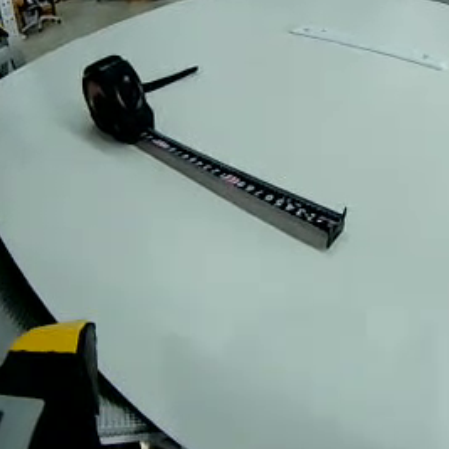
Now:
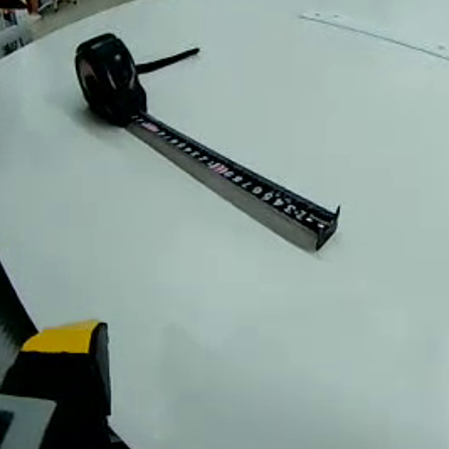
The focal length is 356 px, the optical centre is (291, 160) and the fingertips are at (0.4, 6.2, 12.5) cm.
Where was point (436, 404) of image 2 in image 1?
[437, 403]
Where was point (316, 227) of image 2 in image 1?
[326, 227]
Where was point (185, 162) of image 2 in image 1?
[197, 174]
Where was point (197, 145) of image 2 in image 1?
[208, 159]
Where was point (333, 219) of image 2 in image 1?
[341, 219]
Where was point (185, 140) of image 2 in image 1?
[196, 155]
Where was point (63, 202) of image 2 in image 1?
[80, 217]
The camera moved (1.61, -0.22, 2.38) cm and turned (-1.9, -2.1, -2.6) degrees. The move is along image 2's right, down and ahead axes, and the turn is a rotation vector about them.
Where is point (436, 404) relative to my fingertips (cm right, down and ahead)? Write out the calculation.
Match in image 1: (437, 403)
Lens distortion: too large to triangulate
Estimated depth ≈ 14.7 cm
Right of the camera ≈ 7.8 cm
Down from the camera ≈ 13.2 cm
From the fingertips = (right, down, depth) − fingertips = (7.8, 13.2, 14.7) − (0.4, 6.2, 12.5) = (7.4, 7.0, 2.2) cm
Between the fingers? no
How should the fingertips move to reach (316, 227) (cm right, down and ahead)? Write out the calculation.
Match in image 1: (326, 227)
Lens distortion: small
With the camera's turn undone = (326, 227) rotated by (1.9, 2.1, 2.6) degrees = (336, 217)
Disparity in x = 336 − 316 = 20 px
Pixels from centre = 336 − 291 = 45 px
Depth = (focal length × move right − pixels from centre × move ahead) / disparity = (356 × 1.61 − 45 × 2.38) / 20 = (573.16 − 107.1) / 20 = 466.06 / 20 = 23.3 cm
Right of the camera = (x − centre x) × depth / focal length = (316 − 291) × 23.3 / 356 = 1.6 cm
Down from the camera = (y − centre y) × depth / focal length = (227 − 160) × 23.3 / 356 = 4.4 cm
From the fingertips = (right, down, depth) − fingertips = (1.6, 4.4, 23.3) − (0.4, 6.2, 12.5) = (1.2, -1.8, 10.8) cm
Between the fingers? no
